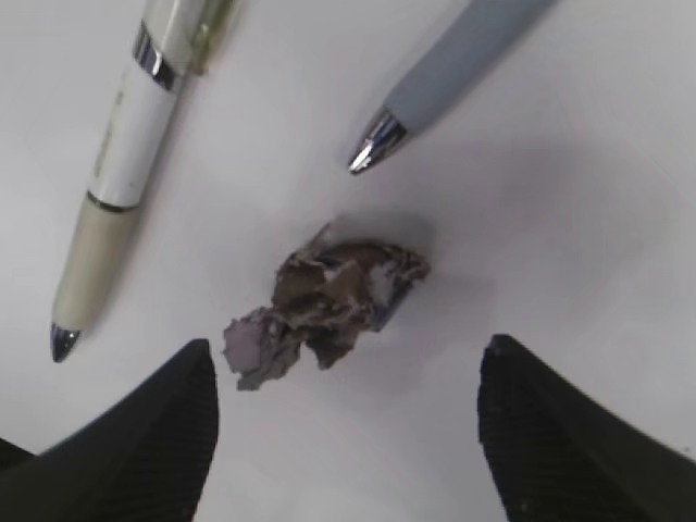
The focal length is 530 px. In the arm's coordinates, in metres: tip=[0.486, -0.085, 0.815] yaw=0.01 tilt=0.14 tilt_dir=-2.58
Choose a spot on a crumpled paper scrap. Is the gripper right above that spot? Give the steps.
Crumpled paper scrap: at (327, 299)
Spot straight below the gripper: (346, 343)
Error right in the picture ≈ -0.005 m
Error up in the picture ≈ 0.011 m
Picture right, in the arm's axes = (cos(yaw), sin(yaw)) = (cos(0.01), sin(0.01)) = (1.000, 0.010)
Picture up, in the arm's axes = (-sin(yaw), cos(yaw)) = (-0.010, 1.000)
Move = error right * picture right + error up * picture up = -0.005 * (1.000, 0.010) + 0.011 * (-0.010, 1.000) = (-0.005, 0.011) m
New position = tip + move = (0.486, -0.085) + (-0.005, 0.011) = (0.481, -0.074) m
Length of the move = sqrt((-0.005)^2 + 0.011^2) = 0.012 m
Lined up (within 0.02 m)? 0.012 < 0.02, so yes
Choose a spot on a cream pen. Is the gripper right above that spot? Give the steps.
Cream pen: at (125, 163)
Spot straight below the gripper: (346, 343)
Error right in the picture ≈ -0.052 m
Error up in the picture ≈ 0.038 m
Picture right, in the arm's axes = (cos(yaw), sin(yaw)) = (cos(0.01), sin(0.01)) = (1.000, 0.010)
Picture up, in the arm's axes = (-sin(yaw), cos(yaw)) = (-0.010, 1.000)
Move = error right * picture right + error up * picture up = -0.052 * (1.000, 0.010) + 0.038 * (-0.010, 1.000) = (-0.052, 0.037) m
New position = tip + move = (0.486, -0.085) + (-0.052, 0.037) = (0.434, -0.048) m
Length of the move = sqrt((-0.052)^2 + 0.037^2) = 0.064 m
Lined up (within 0.02 m)? 0.064 >= 0.02, so no
